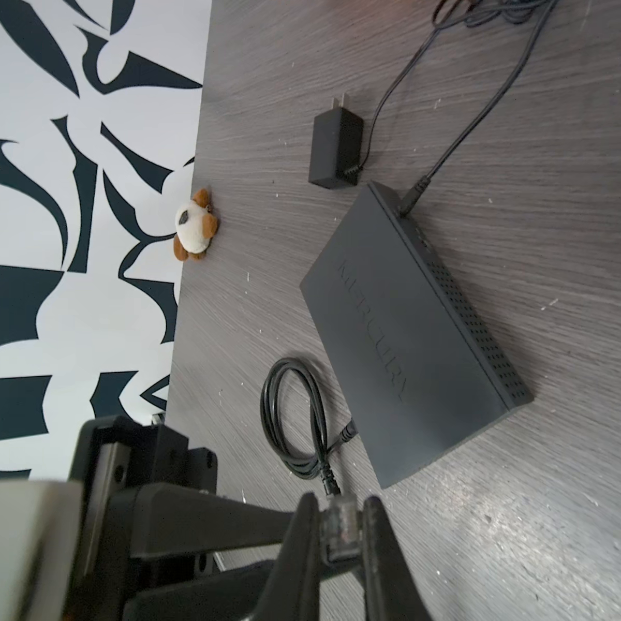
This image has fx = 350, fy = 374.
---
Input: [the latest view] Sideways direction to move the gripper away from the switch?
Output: left
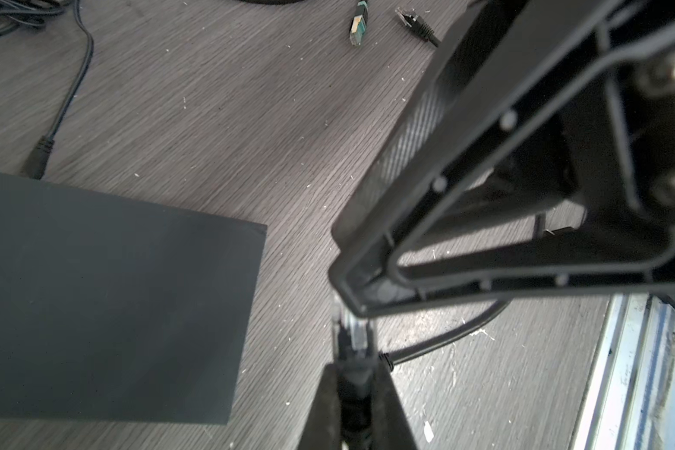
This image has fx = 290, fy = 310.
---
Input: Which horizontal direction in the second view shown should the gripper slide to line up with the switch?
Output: left
